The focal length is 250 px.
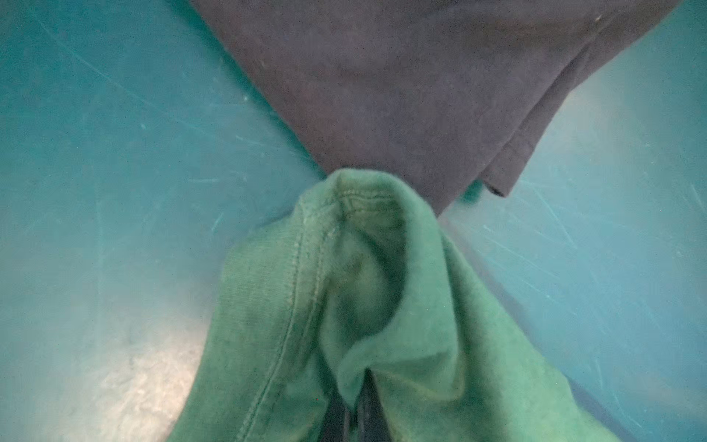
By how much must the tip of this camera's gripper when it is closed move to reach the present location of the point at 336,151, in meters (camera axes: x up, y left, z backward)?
(0.083, 0.005, -0.007)

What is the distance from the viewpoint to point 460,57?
11.0cm

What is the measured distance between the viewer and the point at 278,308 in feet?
0.305

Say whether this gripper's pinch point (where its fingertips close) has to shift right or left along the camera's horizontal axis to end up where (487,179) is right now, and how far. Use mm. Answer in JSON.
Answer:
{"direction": "right", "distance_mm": 59}

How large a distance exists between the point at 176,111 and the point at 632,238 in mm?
219

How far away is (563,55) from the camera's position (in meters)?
0.116

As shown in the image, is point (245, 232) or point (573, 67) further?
point (573, 67)

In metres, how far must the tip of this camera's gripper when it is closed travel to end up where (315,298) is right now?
0.030

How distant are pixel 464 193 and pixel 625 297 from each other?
4.22 inches

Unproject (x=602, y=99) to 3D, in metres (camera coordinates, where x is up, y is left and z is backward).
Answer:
(0.065, -0.129, -0.127)

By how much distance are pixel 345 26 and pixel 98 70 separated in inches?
3.47

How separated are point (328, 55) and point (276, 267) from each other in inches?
3.25

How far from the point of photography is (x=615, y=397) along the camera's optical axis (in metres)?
0.128

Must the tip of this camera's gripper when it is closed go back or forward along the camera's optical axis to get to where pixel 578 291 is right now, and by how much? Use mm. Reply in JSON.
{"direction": "forward", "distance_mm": 29}

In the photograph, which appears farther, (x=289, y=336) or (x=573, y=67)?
(x=573, y=67)

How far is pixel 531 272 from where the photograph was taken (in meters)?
0.117

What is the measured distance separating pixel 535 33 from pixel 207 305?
177 millimetres

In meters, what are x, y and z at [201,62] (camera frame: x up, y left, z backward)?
(0.057, 0.053, -0.088)

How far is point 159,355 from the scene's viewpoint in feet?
0.279

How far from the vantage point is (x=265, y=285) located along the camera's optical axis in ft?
0.304

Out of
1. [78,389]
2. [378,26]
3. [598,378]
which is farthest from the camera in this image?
[598,378]

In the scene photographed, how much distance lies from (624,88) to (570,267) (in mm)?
94

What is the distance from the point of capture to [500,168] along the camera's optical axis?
10.7 centimetres

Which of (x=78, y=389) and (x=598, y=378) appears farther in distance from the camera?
(x=598, y=378)

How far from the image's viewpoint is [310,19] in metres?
0.098

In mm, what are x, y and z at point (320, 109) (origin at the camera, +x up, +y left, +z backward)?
(48, 12, -101)

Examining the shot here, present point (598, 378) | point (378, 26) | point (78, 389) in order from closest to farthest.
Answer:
point (78, 389)
point (378, 26)
point (598, 378)
